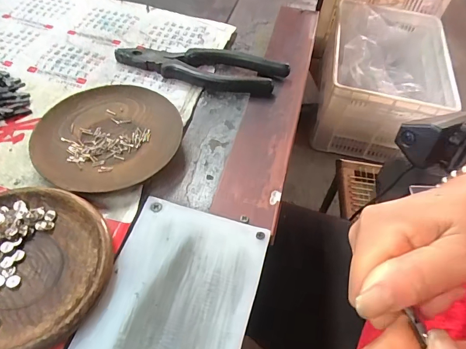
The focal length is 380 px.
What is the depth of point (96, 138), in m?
0.305
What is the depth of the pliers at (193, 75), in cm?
37.6
